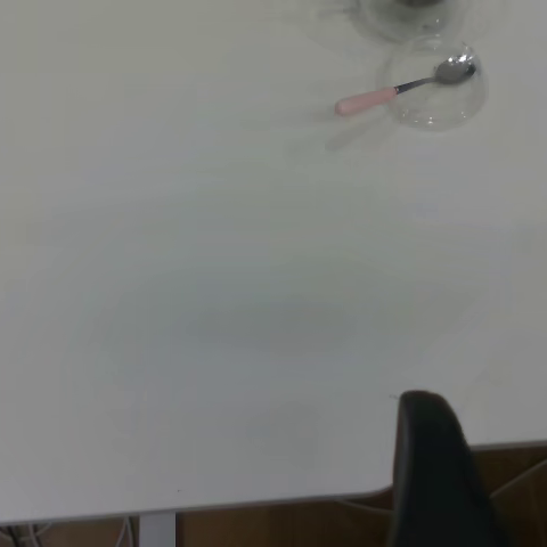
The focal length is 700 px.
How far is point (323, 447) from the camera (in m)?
0.451
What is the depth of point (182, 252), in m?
0.516
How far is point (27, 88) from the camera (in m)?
0.585
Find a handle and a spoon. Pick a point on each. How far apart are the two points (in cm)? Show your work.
Handle: pixel (357, 103), depth ≈ 57.1 cm
Spoon: pixel (454, 71), depth ≈ 58.6 cm
Gap in the image plane ≈ 8.7 cm
Depth gap = 58.6 - 57.1 = 1.5 cm
Distance = √(gap in the image plane² + depth gap²) = √(8.7² + 1.5²) = 8.8 cm
